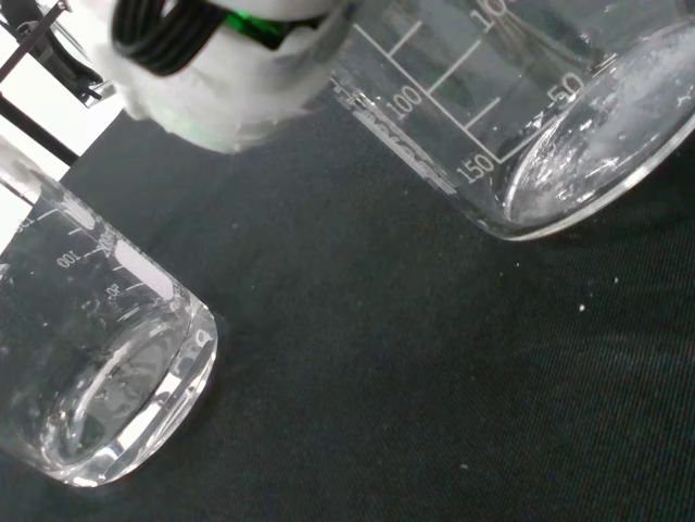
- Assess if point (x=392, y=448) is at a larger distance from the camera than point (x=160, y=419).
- nope
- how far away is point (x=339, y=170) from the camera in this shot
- approximately 23.4 centimetres
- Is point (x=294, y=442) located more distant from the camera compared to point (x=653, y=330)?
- yep
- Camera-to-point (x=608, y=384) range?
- approximately 11.3 centimetres
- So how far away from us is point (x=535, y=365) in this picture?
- approximately 12.5 centimetres
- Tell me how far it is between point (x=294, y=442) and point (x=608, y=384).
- approximately 7.0 centimetres
